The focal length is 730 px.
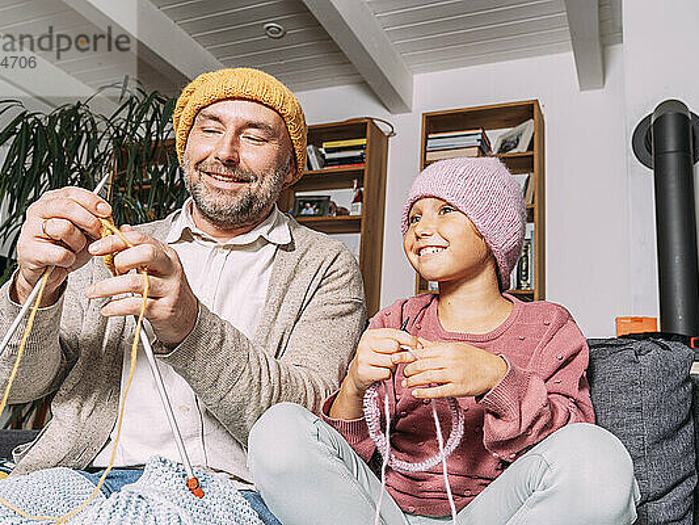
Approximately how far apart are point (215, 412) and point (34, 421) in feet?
6.90

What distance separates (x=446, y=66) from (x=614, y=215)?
131cm

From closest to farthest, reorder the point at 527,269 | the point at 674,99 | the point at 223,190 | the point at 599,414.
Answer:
1. the point at 599,414
2. the point at 223,190
3. the point at 674,99
4. the point at 527,269

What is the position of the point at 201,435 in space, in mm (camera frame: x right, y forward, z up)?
(-253, 1239, -295)

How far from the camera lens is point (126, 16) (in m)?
3.61

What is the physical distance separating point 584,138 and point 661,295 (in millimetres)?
1619

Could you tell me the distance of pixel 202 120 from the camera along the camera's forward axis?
1489 mm

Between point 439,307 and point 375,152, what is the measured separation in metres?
2.92

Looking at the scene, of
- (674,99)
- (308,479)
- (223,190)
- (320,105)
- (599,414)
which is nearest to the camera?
(308,479)

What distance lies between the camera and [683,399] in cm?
115

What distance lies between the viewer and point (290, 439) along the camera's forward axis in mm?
925

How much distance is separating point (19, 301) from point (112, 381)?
0.80 ft

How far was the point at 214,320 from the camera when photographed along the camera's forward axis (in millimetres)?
1096

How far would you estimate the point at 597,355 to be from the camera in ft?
4.02

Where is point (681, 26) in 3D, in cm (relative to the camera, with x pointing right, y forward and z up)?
(136, 301, 96)

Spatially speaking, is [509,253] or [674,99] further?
[674,99]

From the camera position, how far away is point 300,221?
13.9 ft

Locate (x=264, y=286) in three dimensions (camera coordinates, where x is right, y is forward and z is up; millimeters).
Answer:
(-164, 1399, -47)

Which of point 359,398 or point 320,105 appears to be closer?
point 359,398

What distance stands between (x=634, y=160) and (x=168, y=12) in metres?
2.48

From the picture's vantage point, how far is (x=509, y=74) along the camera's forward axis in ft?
13.7

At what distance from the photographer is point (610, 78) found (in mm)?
3909

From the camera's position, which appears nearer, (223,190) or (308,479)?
(308,479)
